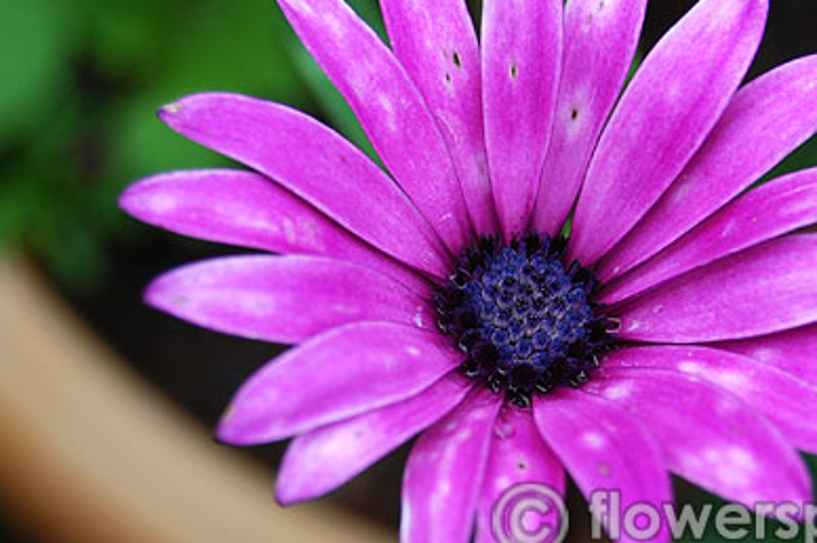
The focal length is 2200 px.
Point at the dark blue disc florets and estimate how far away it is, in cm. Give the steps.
Pixel: (525, 316)
Edges: (457, 266), (594, 367)
Apparent size = √((594 - 457)² + (367 - 266)²) = 170 px
Real size ≈ 1.3 cm
Distance from the camera = focal length × real size / apparent size = 2200 × 1.3 / 170 = 16.8 cm
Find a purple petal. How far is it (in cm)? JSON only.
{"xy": [519, 53], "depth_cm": 15.5}
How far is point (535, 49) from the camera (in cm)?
15.5
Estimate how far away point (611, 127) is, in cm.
16.0
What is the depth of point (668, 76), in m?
0.15
